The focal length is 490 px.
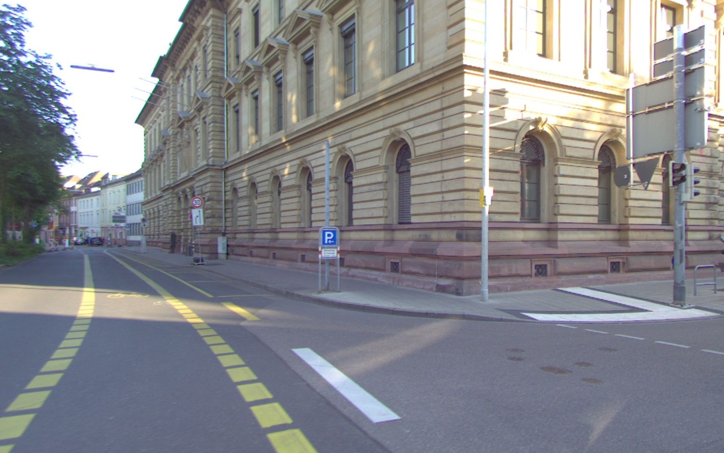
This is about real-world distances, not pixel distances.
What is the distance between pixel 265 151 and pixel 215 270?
630cm

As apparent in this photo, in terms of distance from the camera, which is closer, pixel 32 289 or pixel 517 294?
pixel 517 294

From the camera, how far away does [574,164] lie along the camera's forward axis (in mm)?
13977

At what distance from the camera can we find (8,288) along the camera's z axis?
46.5ft

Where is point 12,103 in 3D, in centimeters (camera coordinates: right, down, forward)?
(-1230, -415, 1762)

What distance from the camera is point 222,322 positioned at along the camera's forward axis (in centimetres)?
887

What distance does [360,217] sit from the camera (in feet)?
55.5

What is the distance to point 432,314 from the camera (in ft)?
33.5

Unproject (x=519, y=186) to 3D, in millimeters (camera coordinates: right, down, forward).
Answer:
(4244, -1024, 13044)

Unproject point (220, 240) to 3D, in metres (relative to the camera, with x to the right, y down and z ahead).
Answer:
(-8.72, 0.80, 30.27)

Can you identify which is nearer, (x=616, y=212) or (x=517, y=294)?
(x=517, y=294)

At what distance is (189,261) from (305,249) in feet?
40.7

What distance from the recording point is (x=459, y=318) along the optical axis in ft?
31.9

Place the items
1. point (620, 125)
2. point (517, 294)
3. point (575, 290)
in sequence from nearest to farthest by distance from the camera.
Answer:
point (517, 294) < point (575, 290) < point (620, 125)

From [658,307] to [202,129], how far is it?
2979cm

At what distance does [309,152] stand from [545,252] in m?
10.8

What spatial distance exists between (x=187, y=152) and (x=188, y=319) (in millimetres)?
30861

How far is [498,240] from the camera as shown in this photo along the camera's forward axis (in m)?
12.7

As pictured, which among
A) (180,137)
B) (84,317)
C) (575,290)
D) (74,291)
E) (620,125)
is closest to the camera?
(84,317)

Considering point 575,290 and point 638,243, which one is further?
point 638,243

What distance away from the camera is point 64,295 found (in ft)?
41.9

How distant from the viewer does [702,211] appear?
655 inches

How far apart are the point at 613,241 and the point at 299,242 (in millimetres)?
12032
